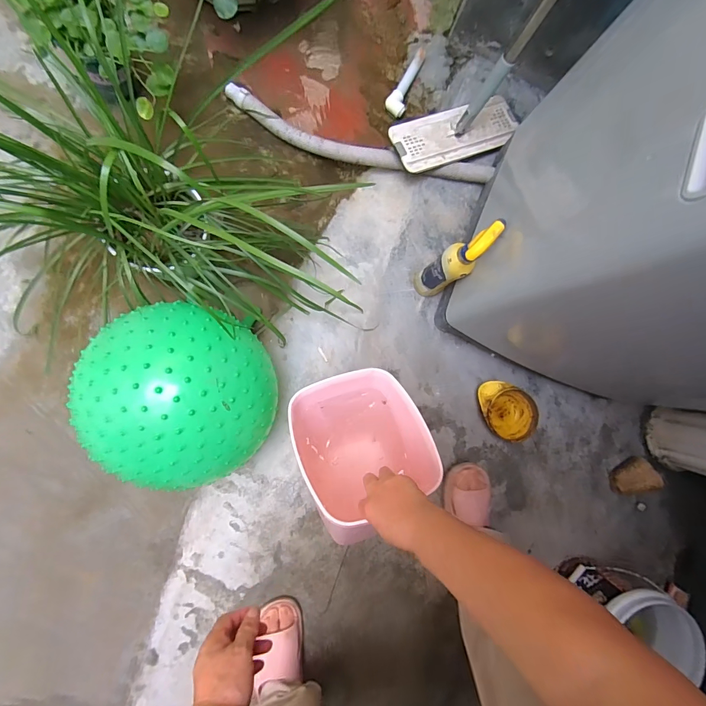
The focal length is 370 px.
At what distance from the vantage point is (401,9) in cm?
96.9

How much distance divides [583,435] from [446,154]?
75.0 cm

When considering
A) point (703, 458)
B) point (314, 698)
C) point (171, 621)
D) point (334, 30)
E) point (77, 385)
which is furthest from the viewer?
point (334, 30)

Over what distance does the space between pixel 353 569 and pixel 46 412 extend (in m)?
0.698

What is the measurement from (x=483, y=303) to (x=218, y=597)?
2.733 feet

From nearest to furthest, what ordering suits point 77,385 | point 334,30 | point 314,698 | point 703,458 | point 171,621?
point 77,385 → point 314,698 → point 171,621 → point 703,458 → point 334,30

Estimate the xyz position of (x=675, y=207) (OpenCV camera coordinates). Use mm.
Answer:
(644, -290, 747)

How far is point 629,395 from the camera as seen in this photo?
995mm

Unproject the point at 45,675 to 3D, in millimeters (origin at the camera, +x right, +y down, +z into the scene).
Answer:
(-616, 645, 748)

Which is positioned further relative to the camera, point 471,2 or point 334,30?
point 334,30

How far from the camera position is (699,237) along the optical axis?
0.725 metres

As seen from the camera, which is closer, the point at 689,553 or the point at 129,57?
the point at 129,57

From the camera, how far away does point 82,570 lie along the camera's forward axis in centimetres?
75.6

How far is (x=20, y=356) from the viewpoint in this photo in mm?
750

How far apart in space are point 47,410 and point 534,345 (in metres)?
1.033

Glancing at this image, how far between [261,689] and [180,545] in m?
0.316

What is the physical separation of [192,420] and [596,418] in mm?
934

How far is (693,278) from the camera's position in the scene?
30.15 inches

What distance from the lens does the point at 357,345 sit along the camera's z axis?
2.758 ft

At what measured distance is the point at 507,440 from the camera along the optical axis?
0.880 metres

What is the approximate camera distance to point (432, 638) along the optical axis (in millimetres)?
821

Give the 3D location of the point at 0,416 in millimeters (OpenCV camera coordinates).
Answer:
(-692, 125, 736)

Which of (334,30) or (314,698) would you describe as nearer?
(314,698)
